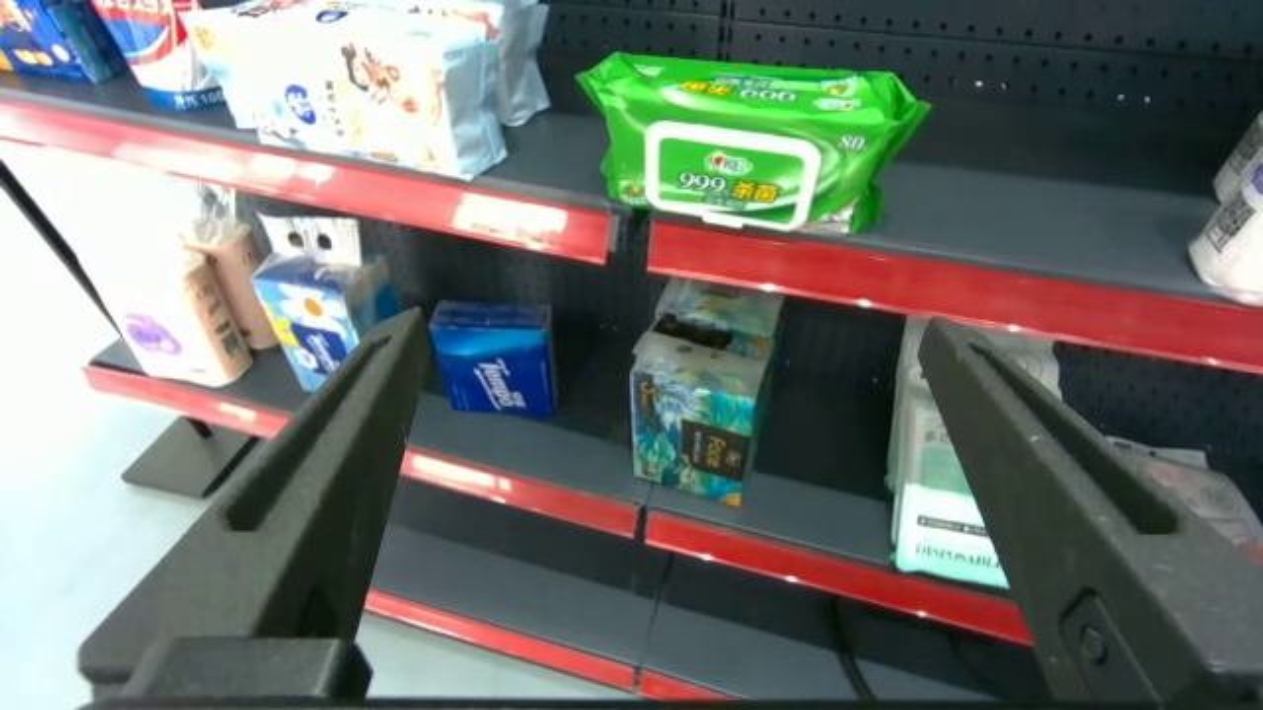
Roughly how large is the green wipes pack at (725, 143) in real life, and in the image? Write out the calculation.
Real size ≈ 18.4 cm
Opposite edges: (610, 135), (892, 155)
Size in pixels = √((892 − 610)² + (155 − 135)²) = 283 px
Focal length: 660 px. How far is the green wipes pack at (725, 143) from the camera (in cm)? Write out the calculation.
Depth = focal length × real size ÷ size in pixels = 660 × 18.4 ÷ 283 = 42.9 cm
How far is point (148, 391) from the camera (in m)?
0.98
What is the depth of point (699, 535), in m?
0.74
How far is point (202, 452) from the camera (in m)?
1.53
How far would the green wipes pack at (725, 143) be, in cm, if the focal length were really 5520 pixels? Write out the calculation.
Depth = focal length × real size ÷ size in pixels = 5520 × 18.4 ÷ 283 = 358.9 cm
